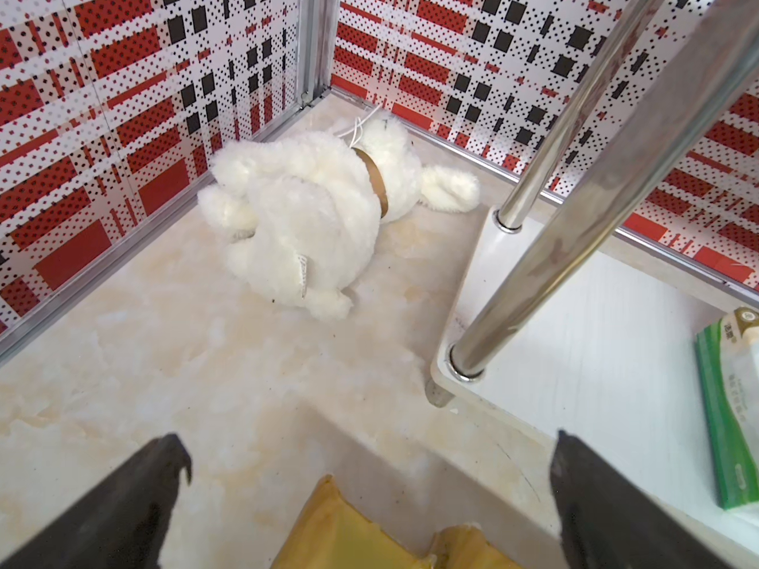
How much left-right adjustment before the fingers are lined up with the shelf leg located at [549, 256]? Reply in plain English.
Approximately 92 millimeters right.
Please say distance from gripper finger tip until the white plush toy located at [318, 215]. Reply in plain English.
About 218 millimeters from the white plush toy located at [318, 215].
70 millimeters forward along the gripper axis — would that still leave it short of the shelf leg located at [549, 256]?
Yes
